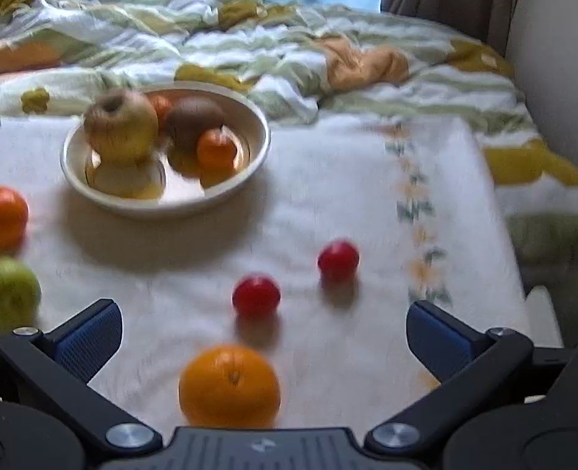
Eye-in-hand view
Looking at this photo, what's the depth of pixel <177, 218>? 0.371 m
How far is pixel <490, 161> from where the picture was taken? 0.621 m
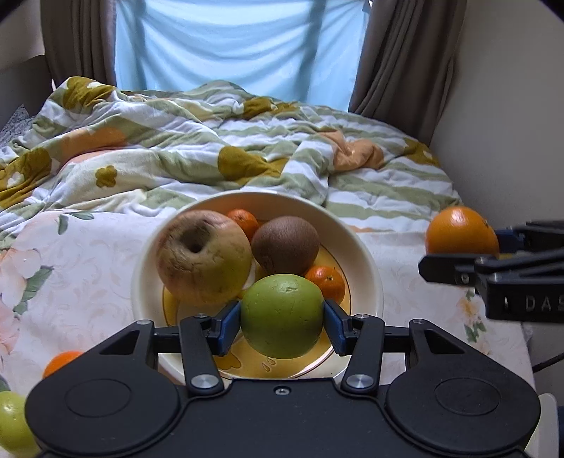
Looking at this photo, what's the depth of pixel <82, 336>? 0.163 m
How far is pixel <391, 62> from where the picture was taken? 0.899 m
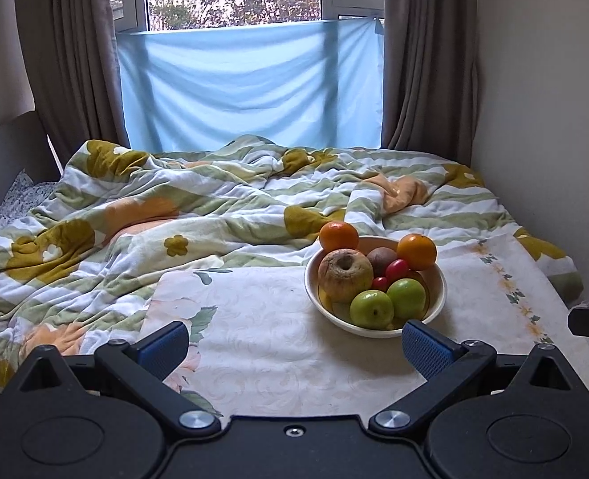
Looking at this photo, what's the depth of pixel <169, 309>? 0.440 m
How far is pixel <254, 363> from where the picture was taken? 0.368 m
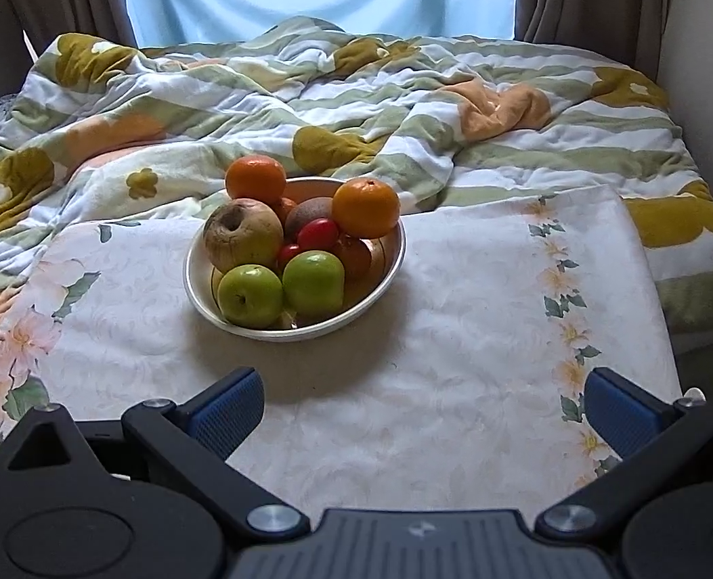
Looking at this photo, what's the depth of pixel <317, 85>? 1.119 m
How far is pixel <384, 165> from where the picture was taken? 0.745 m
